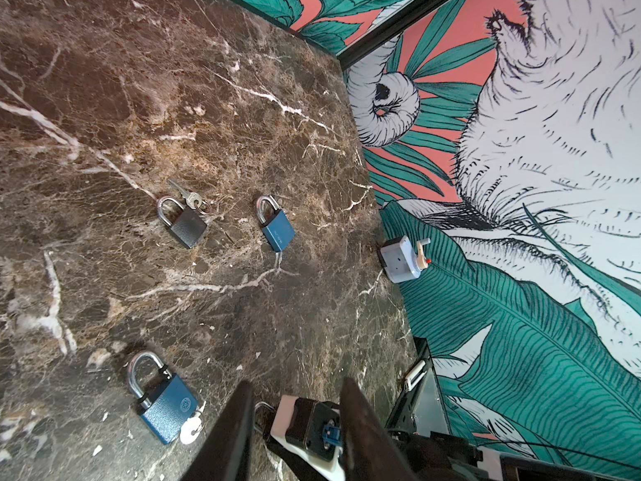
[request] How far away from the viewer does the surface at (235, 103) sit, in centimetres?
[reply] approximately 36.5 centimetres
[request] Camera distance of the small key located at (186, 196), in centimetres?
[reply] approximately 27.9 centimetres
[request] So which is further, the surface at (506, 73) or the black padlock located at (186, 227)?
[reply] the surface at (506, 73)
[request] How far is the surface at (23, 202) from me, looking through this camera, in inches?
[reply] approximately 6.9 inches
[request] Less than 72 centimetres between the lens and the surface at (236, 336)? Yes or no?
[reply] yes
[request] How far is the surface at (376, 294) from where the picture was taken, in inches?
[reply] approximately 23.8 inches
